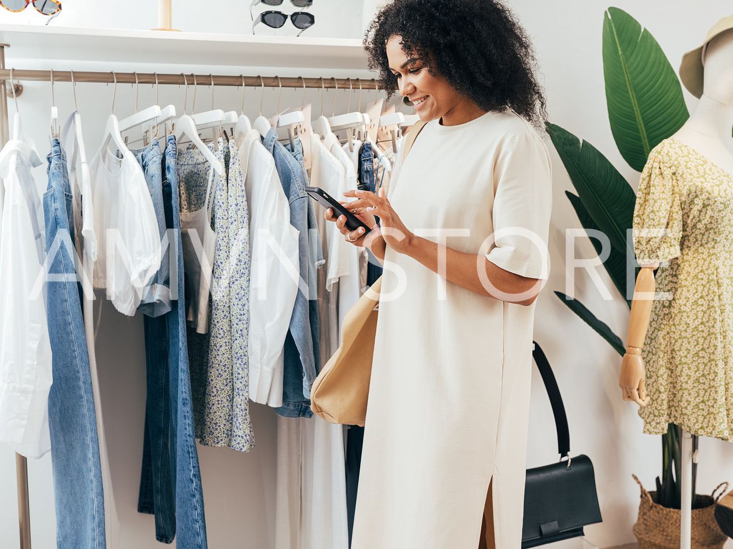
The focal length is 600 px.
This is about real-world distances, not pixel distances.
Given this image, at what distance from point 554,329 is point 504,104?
134 centimetres

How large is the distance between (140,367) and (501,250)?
1.25m

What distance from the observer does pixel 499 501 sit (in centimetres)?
108

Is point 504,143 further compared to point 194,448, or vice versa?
point 194,448

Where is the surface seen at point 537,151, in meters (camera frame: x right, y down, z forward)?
(0.29, -0.21, 1.02)

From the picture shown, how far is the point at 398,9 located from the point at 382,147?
66 cm

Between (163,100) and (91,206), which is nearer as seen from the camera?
(91,206)

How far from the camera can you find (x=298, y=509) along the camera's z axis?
1.71 metres

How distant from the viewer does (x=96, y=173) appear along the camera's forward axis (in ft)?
4.80

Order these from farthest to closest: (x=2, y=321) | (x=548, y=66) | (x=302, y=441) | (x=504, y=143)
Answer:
1. (x=548, y=66)
2. (x=302, y=441)
3. (x=2, y=321)
4. (x=504, y=143)

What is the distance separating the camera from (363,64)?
168 centimetres

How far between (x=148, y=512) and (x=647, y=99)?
1.95 metres

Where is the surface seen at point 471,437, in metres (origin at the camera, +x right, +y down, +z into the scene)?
(0.18, 0.29, 1.05)

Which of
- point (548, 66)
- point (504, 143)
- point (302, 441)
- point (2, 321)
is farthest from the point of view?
point (548, 66)

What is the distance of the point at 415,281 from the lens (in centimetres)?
113

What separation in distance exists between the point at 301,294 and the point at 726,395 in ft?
3.93

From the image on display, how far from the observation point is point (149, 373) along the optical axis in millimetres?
1601

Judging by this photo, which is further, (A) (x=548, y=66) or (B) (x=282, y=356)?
(A) (x=548, y=66)

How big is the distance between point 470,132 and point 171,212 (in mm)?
775

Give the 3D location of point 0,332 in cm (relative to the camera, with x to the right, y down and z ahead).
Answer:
(-77, 12, 125)

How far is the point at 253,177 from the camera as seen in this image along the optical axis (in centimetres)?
147

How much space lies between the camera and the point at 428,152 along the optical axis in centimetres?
114

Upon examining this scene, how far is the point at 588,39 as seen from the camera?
7.10 feet
